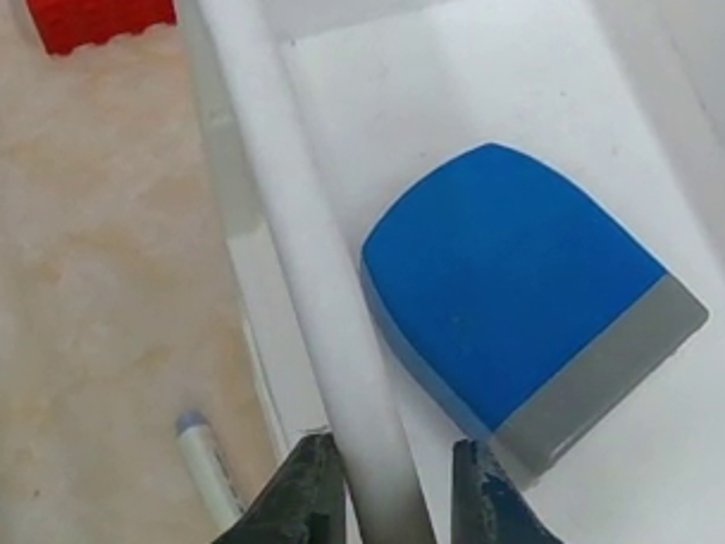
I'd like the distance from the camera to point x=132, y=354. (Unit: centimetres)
~40.6 cm

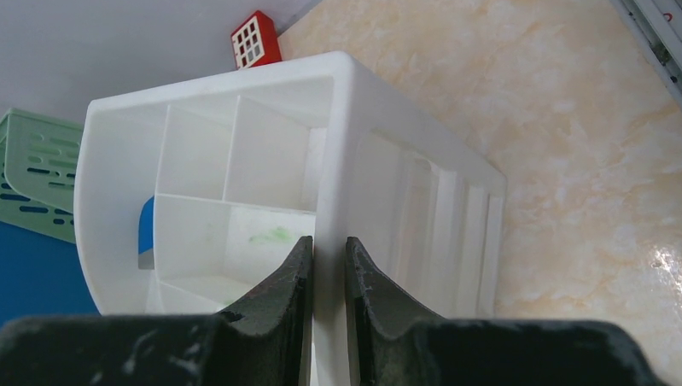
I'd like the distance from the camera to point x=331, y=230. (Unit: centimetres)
~12.7 cm

